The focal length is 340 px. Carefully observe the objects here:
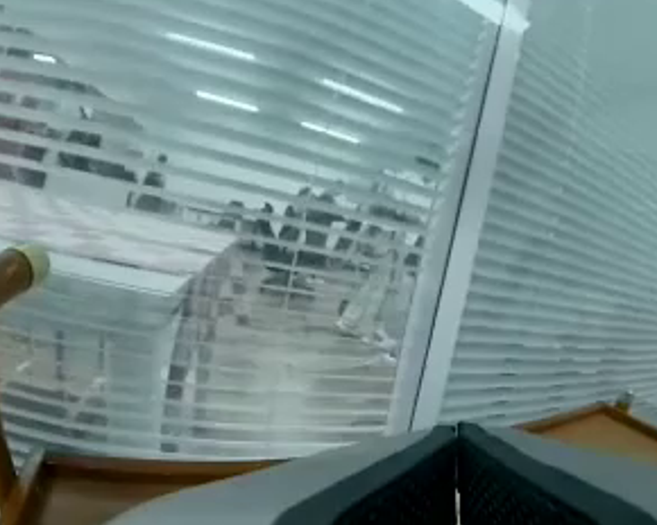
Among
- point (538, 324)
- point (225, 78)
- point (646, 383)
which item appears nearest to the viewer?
point (225, 78)

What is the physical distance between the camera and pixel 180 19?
29.2cm

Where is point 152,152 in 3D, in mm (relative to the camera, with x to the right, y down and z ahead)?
(-164, -97, 311)

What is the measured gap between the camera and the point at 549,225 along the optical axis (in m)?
0.399

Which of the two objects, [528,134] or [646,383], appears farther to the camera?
[646,383]

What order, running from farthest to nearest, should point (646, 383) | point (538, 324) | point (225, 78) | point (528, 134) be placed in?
point (646, 383)
point (538, 324)
point (528, 134)
point (225, 78)

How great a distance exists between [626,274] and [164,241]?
2.229ft

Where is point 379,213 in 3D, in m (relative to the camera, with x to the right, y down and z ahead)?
(0.052, -0.052, 0.361)

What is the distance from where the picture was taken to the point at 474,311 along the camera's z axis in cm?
39.3

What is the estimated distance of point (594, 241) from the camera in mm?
421

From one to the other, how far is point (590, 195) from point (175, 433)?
625 millimetres

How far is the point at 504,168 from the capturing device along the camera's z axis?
0.372 meters

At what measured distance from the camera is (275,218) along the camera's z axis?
0.343 meters

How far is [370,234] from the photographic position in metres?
0.362

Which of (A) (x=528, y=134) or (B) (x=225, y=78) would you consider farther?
(A) (x=528, y=134)

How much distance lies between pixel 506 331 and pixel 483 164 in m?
0.227

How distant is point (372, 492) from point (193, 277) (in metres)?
0.302

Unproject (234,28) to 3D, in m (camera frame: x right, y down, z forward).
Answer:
(-0.102, -0.221, 0.304)

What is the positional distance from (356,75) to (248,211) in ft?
0.575

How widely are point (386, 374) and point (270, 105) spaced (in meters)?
0.314

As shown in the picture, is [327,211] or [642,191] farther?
[642,191]

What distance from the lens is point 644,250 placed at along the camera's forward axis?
0.451 m

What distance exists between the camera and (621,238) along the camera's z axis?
43.4 cm
